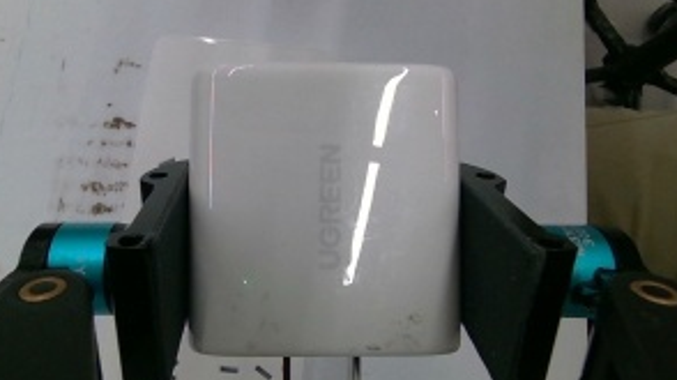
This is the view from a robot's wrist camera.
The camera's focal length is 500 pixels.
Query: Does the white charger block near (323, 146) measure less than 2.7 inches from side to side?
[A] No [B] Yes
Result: [B] Yes
